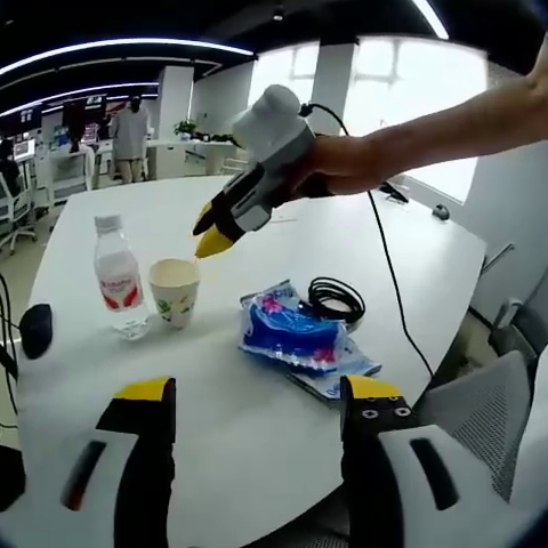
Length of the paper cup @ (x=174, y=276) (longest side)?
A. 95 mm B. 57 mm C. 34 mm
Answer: A
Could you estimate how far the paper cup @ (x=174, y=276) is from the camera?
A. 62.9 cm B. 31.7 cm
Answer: B
